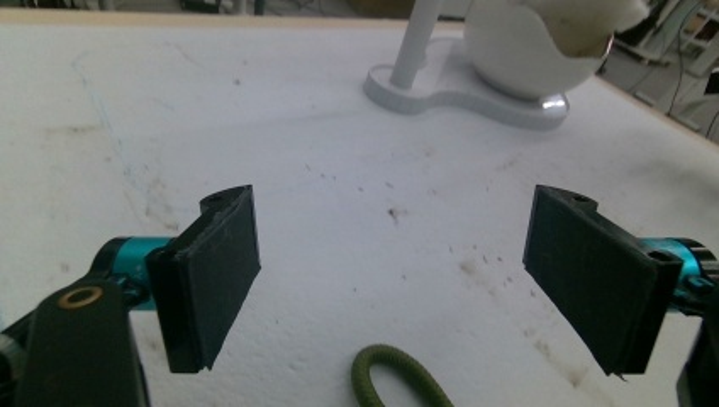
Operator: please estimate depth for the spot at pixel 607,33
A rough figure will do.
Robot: 0.33 meters
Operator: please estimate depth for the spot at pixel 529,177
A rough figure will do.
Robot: 0.29 meters
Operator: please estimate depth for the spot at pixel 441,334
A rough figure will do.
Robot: 0.17 meters
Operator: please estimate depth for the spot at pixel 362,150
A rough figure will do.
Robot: 0.25 meters
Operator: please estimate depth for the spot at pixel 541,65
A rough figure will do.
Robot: 0.32 meters
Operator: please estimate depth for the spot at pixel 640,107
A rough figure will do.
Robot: 0.51 meters
